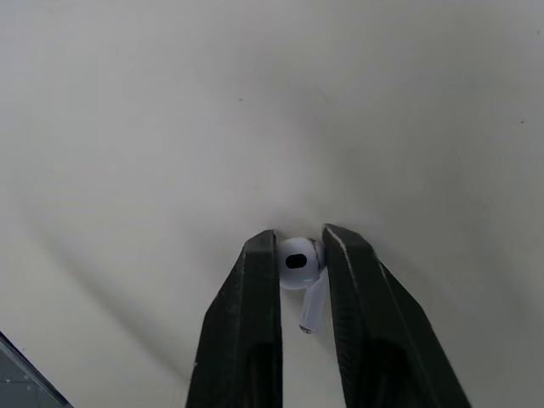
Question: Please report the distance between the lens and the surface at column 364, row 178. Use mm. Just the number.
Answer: 99

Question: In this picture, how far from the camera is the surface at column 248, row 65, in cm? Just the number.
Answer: 9.6

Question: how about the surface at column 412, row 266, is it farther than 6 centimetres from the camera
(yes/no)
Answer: yes

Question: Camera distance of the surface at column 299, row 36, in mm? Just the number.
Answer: 92

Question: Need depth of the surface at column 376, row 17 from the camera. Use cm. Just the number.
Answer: 8.8

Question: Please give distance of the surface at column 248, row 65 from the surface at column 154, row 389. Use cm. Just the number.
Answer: 13.5

